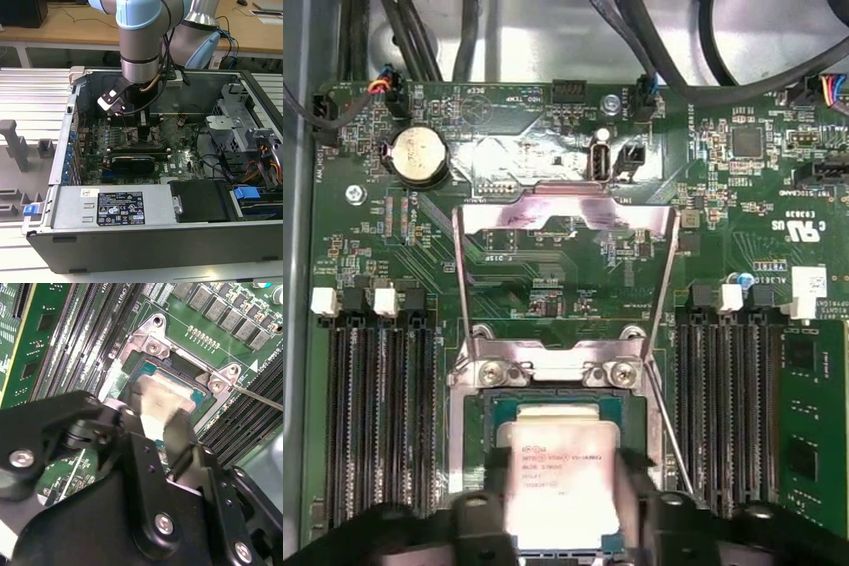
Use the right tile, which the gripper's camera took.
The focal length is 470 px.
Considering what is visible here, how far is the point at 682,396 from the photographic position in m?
0.171

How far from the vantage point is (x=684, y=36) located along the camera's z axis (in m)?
0.197

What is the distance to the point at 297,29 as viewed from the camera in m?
0.160

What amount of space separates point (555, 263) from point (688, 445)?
81mm

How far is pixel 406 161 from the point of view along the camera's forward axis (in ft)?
0.542

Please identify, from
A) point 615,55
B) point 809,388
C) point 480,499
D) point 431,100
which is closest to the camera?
point 480,499

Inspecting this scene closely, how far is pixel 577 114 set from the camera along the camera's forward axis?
7.00 inches

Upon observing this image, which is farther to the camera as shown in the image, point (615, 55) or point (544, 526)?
point (615, 55)

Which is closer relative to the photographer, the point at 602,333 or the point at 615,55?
the point at 602,333

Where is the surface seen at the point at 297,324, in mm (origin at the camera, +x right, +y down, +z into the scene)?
(-95, 15, 159)

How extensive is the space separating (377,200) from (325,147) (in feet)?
0.095

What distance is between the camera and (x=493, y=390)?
0.530 ft

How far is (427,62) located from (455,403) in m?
0.134

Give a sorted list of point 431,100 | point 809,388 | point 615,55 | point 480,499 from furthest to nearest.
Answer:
point 615,55 > point 431,100 > point 809,388 > point 480,499

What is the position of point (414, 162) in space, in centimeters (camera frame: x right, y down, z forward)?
(-5.5, -4.3, 16.5)

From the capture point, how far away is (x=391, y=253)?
0.552ft

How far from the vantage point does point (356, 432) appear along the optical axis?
160mm

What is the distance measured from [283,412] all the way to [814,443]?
0.175m

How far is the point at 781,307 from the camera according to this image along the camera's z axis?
16.6 cm

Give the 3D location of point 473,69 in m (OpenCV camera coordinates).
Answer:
(-0.038, -0.089, 0.192)

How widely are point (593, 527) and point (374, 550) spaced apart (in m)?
0.086

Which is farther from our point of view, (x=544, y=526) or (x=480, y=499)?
(x=544, y=526)

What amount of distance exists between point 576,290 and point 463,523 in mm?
90
